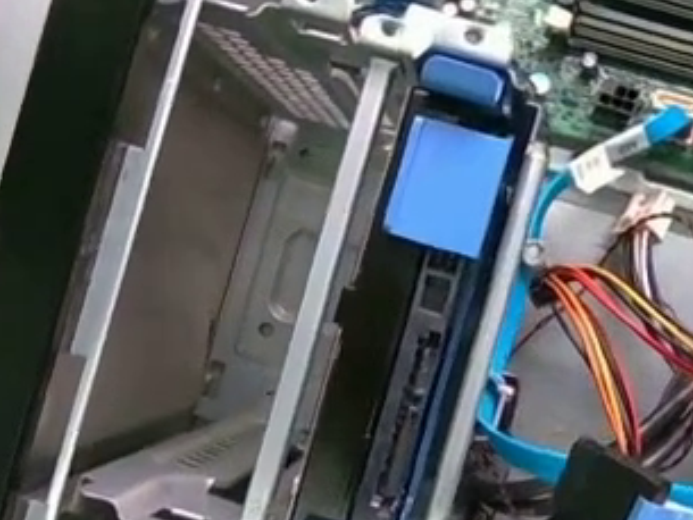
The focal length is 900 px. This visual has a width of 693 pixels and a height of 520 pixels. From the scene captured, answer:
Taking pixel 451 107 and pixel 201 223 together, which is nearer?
pixel 451 107

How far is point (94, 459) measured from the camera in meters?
0.253

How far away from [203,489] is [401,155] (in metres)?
0.103

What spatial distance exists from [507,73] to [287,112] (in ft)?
0.513

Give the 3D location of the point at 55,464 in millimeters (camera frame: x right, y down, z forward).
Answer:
(-60, 43, 194)

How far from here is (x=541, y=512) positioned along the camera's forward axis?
0.269m

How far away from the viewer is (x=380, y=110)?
7.82 inches

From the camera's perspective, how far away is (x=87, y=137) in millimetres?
188

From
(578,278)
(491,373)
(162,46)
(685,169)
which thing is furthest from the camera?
(685,169)

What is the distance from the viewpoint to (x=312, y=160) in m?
0.354

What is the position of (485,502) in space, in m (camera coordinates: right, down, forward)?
(0.045, 0.079, 0.285)

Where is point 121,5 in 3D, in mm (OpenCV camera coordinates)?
(-44, -51, 188)

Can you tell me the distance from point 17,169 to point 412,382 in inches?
3.59

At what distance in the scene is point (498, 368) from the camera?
254 millimetres

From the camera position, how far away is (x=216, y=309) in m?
0.344

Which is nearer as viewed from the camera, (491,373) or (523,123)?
(523,123)

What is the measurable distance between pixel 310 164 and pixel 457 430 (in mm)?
177

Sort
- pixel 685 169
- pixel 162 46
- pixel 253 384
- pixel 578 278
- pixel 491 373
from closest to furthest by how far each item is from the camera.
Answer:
pixel 162 46 → pixel 491 373 → pixel 578 278 → pixel 685 169 → pixel 253 384

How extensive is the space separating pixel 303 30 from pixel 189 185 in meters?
0.085

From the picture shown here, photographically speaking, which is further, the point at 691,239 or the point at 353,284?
the point at 691,239

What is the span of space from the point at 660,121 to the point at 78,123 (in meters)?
0.173

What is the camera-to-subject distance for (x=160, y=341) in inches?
11.30

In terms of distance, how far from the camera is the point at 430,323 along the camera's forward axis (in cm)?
19.5
